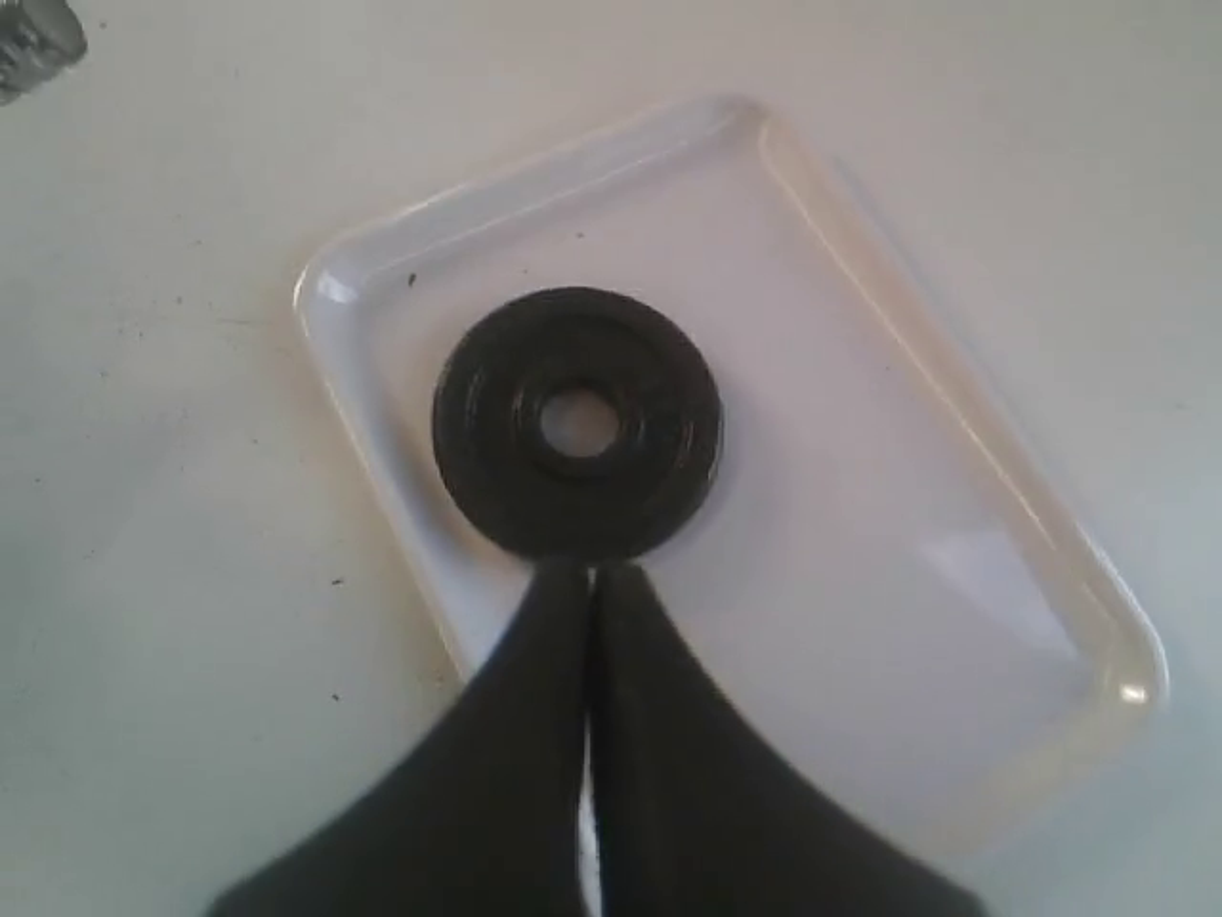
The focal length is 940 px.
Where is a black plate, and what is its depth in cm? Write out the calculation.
Pixel: (577, 423)
Edges: (434, 425), (720, 425)
Apparent size = 720 - 434 = 286 px
Actual size ≈ 8.7 cm
Depth = focal length × actual size / apparent size = 940 × 8.7 / 286 = 28.6 cm
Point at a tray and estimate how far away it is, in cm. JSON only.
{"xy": [955, 575], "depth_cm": 28.4}
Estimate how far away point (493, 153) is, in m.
0.338
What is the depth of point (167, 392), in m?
0.306
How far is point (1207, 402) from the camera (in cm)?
31.4
